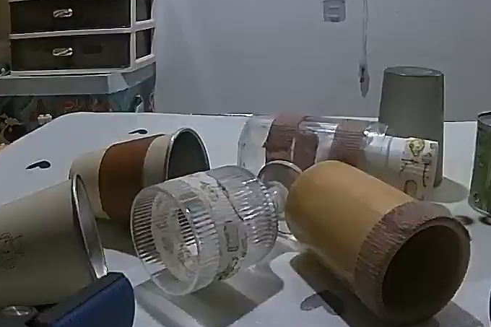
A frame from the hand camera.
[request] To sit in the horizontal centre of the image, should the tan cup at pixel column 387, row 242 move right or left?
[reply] left
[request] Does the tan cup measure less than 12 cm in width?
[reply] yes
